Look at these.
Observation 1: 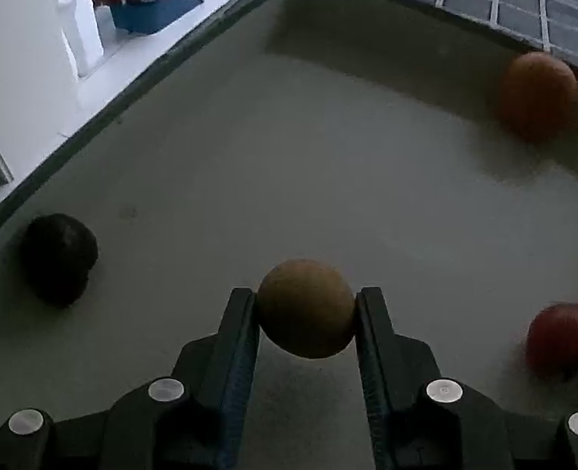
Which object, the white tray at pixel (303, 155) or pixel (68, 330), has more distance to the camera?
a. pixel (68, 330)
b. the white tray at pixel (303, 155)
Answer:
b
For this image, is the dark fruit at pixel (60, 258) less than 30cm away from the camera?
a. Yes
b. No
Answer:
a
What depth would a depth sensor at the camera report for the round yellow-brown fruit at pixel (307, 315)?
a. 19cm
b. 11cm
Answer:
b
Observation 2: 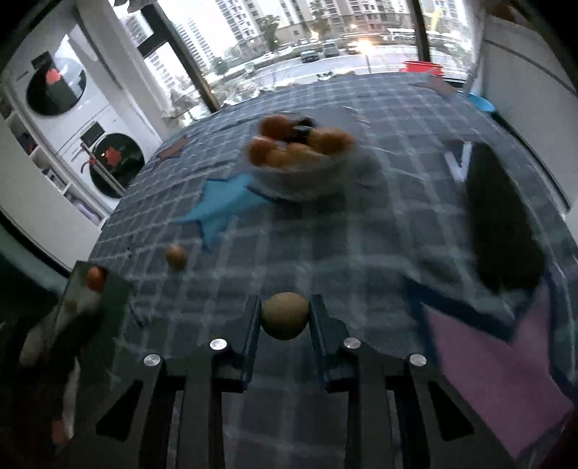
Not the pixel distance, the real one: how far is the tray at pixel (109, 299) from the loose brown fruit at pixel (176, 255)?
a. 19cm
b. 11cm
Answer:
b
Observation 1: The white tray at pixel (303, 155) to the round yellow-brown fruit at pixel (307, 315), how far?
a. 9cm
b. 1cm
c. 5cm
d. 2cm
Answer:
a
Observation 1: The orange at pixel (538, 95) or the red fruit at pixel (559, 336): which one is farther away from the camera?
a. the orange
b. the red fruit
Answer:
a
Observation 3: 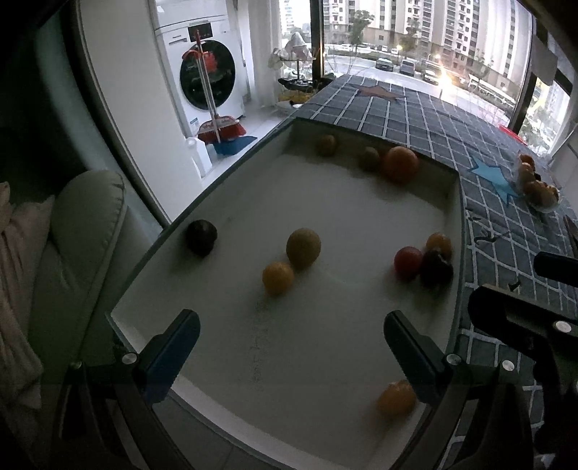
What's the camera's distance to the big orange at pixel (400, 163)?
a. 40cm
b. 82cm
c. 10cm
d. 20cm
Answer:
d
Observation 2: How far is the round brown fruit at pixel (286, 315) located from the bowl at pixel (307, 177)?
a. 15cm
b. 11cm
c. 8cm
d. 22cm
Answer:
b
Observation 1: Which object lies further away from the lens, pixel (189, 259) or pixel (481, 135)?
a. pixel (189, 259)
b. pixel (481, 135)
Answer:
b
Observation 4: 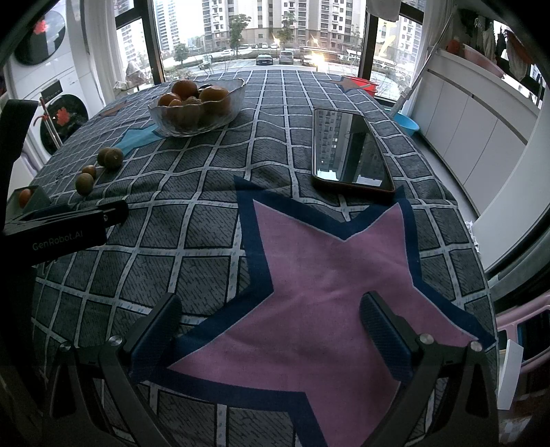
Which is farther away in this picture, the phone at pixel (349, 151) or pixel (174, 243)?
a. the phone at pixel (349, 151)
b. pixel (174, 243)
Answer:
a
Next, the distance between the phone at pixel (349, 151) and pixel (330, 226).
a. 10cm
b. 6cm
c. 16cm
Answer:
a
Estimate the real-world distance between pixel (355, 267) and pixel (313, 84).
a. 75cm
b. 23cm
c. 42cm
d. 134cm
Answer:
c
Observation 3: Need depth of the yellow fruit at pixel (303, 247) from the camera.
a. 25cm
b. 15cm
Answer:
b
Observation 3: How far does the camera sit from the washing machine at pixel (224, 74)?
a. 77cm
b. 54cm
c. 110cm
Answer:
c
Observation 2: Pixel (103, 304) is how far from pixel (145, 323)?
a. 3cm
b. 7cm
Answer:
b
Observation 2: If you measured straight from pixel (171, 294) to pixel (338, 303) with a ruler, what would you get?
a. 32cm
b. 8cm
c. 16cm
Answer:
c
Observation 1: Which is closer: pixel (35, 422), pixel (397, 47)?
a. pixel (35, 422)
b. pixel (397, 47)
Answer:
a
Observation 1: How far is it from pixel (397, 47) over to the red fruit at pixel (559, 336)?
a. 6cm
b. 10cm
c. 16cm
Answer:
c
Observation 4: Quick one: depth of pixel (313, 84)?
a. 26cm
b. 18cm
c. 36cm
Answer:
c
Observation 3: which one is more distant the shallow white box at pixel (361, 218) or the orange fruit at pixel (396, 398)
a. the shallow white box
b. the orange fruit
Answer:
a
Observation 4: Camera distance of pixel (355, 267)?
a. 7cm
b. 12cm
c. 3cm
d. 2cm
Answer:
b
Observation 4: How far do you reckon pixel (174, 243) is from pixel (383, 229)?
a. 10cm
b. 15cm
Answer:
b
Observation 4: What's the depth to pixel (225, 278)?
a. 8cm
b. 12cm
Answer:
b
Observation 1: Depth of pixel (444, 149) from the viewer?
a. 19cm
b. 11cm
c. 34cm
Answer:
a
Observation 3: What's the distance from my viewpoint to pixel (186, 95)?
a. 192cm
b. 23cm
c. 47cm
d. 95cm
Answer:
d
